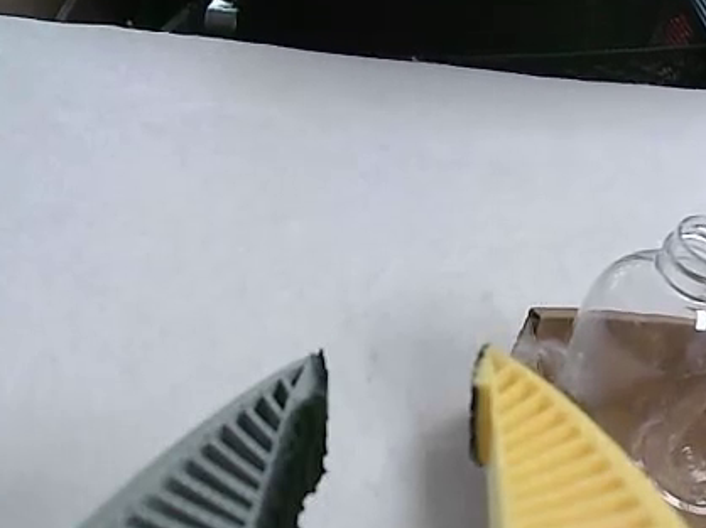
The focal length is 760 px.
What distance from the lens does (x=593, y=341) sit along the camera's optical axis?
0.692 ft

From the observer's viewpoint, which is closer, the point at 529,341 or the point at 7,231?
the point at 529,341

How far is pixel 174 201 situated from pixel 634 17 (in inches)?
16.65

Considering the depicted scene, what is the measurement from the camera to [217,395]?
273mm

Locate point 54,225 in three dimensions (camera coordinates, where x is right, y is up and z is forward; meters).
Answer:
(-0.124, 0.017, 0.325)

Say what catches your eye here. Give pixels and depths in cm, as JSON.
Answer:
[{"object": "box", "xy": [615, 407], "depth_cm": 24.3}]

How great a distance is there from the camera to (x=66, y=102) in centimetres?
38.3

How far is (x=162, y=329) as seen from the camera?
0.956 ft

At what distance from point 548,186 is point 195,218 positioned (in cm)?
17.0

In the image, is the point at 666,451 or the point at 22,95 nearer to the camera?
the point at 666,451

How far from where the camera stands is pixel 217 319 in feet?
0.972

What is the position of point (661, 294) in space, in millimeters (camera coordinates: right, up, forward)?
(79, -8, 192)

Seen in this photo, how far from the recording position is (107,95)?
389mm

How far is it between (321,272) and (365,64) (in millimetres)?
163

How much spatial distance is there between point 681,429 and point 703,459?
16mm

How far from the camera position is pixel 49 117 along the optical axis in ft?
1.226

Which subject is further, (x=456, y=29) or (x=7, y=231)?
(x=456, y=29)

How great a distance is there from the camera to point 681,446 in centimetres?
26.1
